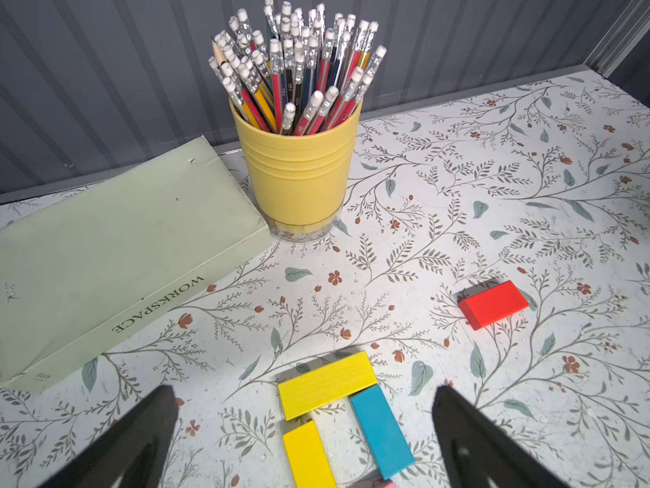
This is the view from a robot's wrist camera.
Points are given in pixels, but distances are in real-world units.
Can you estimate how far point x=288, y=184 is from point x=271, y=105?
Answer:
6.3cm
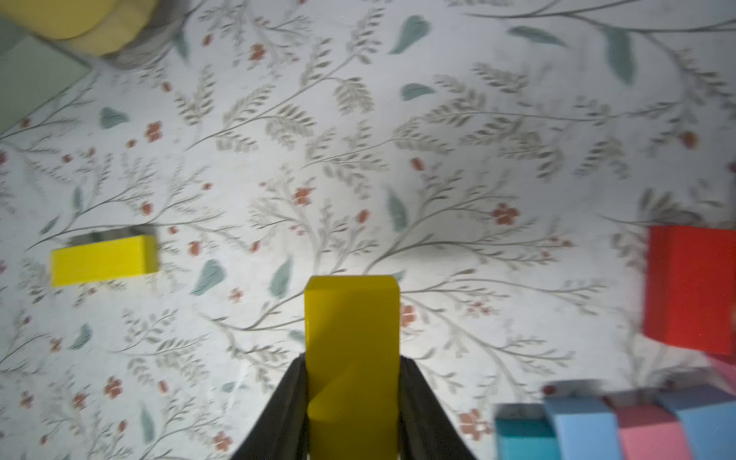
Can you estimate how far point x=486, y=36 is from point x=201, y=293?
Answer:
27.0cm
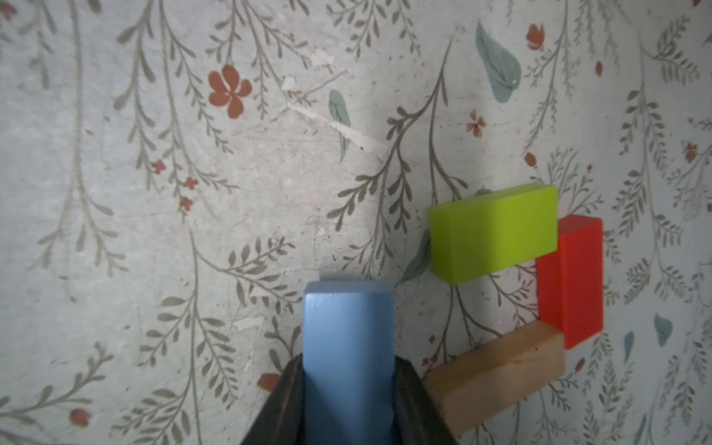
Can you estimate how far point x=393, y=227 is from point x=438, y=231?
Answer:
1.9cm
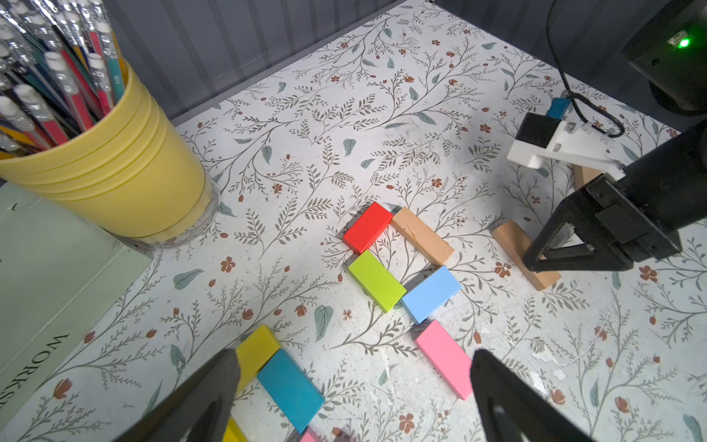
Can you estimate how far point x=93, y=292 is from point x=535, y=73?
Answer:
67.9cm
